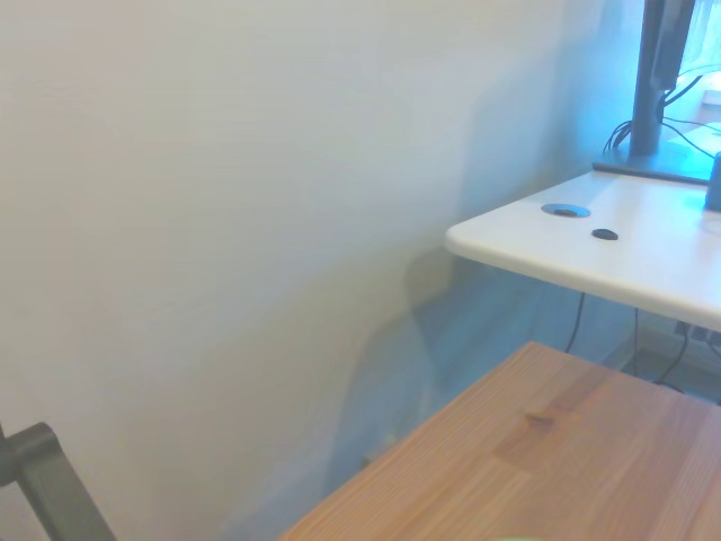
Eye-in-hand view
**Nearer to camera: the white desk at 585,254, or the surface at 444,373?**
Between the white desk at 585,254 and the surface at 444,373, the one closer to the camera is the white desk at 585,254.

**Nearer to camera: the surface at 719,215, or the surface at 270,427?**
Between the surface at 719,215 and the surface at 270,427, the one closer to the camera is the surface at 270,427.

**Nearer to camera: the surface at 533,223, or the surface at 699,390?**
Between the surface at 533,223 and the surface at 699,390, the one closer to the camera is the surface at 533,223.

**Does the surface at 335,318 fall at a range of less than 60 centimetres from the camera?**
no

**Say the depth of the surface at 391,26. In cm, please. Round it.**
The camera sees the surface at 391,26 at a depth of 76 centimetres.

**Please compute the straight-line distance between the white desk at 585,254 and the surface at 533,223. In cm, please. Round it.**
Measured in 3D, the distance from the white desk at 585,254 to the surface at 533,223 is 11 centimetres.

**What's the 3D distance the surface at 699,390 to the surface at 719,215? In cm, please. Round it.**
Measured point to point, the surface at 699,390 and the surface at 719,215 are 83 centimetres apart.

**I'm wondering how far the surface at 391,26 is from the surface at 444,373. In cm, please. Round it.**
Taking depth into account, the surface at 444,373 and the surface at 391,26 are 54 centimetres apart.

